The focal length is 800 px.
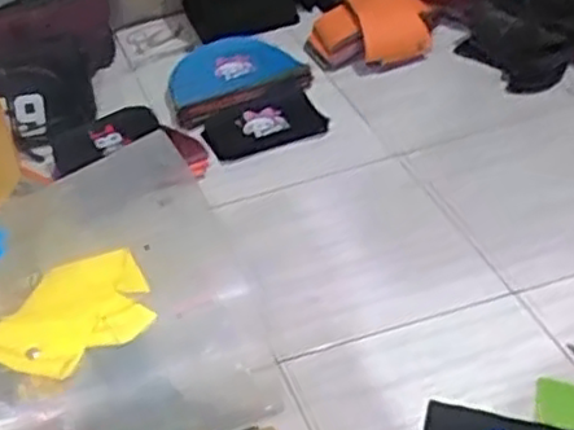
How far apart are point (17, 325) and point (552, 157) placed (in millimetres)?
1212

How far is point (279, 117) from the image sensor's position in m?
1.610

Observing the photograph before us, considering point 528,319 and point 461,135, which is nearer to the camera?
point 528,319

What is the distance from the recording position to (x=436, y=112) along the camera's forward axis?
1633mm

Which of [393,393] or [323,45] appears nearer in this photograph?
[393,393]

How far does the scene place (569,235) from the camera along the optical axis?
1387 millimetres

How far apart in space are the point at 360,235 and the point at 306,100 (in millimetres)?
368

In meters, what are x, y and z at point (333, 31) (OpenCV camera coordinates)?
(0.087, -0.378, 1.737)

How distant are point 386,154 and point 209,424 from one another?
64.8cm

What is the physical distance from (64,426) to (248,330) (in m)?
0.810

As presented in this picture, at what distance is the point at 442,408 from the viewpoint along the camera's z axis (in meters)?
1.165

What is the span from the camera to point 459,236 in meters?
1.391

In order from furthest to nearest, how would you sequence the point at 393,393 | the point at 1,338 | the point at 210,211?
the point at 210,211, the point at 393,393, the point at 1,338

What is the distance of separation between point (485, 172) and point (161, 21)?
2.618ft

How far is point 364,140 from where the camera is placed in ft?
5.180

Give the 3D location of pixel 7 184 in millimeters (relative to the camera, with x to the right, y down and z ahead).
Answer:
(-196, -22, 543)

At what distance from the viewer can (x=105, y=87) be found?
5.432 feet

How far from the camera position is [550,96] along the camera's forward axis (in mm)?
1643

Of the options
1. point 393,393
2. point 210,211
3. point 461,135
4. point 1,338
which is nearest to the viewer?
point 1,338

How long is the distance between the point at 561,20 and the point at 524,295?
0.687 m

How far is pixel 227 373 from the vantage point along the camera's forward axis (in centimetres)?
117.7

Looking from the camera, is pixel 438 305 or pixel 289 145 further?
pixel 289 145

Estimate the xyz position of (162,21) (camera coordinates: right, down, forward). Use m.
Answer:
(-0.287, -0.443, 1.841)
